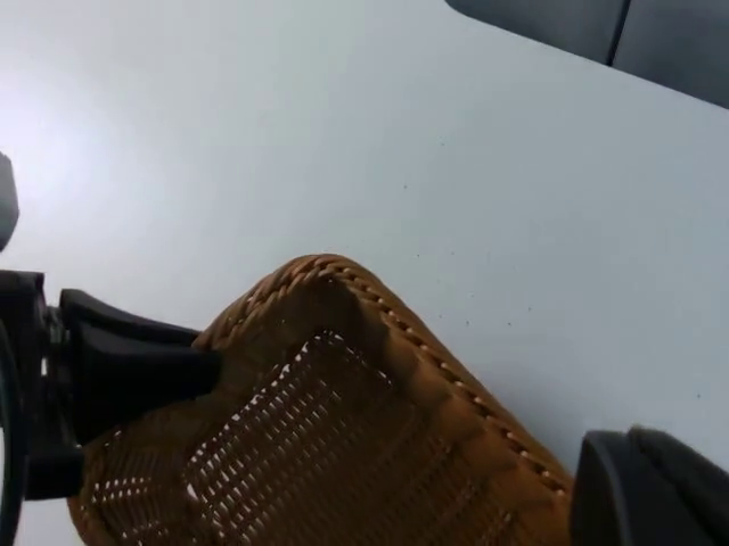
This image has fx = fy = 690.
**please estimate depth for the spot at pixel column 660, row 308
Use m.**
Looks like 0.429 m.

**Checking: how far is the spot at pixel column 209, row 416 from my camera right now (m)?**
Depth: 0.415 m.

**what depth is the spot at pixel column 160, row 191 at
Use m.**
Roughly 0.502 m from the viewpoint.

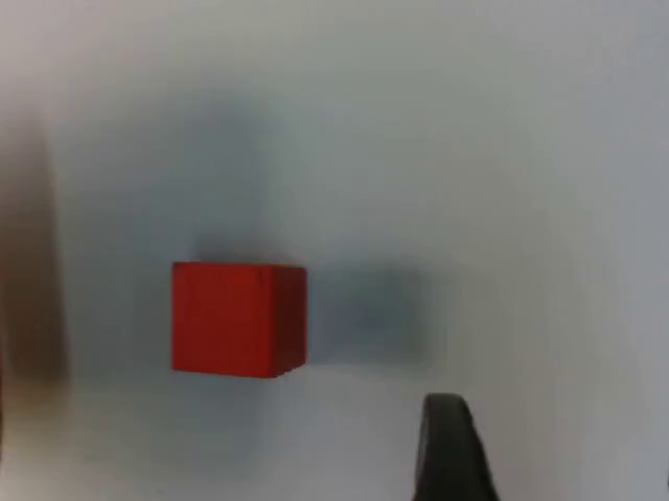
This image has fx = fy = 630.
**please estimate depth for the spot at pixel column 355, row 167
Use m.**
Looks like 0.318 m.

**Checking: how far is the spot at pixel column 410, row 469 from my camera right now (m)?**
Depth: 0.299 m.

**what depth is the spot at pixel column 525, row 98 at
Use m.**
Roughly 0.301 m from the viewpoint.

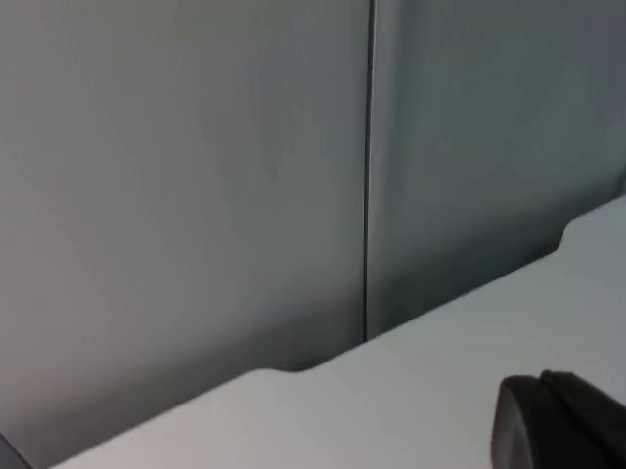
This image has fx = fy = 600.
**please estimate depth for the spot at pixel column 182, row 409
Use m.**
Looks like 0.626 m.

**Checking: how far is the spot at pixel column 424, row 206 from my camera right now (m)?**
Depth: 0.674 m.

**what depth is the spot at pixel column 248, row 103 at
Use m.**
Roughly 0.489 m from the viewpoint.

